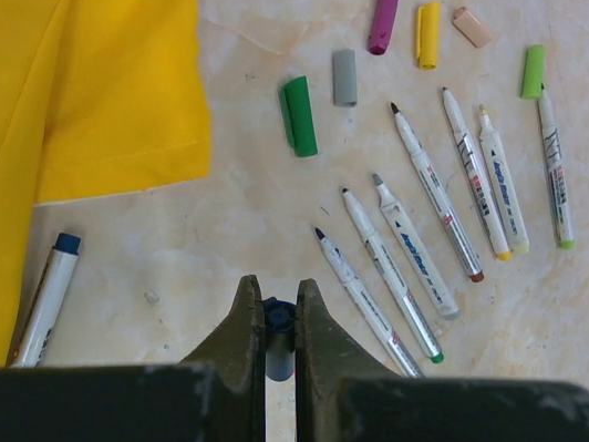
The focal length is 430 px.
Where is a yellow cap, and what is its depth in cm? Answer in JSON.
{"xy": [427, 12], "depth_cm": 27.3}
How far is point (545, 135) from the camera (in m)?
0.34
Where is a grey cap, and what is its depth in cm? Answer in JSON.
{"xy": [344, 59], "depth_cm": 24.4}
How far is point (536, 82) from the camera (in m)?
0.32
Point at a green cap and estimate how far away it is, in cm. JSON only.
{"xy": [295, 101], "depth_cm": 22.8}
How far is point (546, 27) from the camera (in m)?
0.35
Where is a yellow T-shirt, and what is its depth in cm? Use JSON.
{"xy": [63, 90], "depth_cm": 17.3}
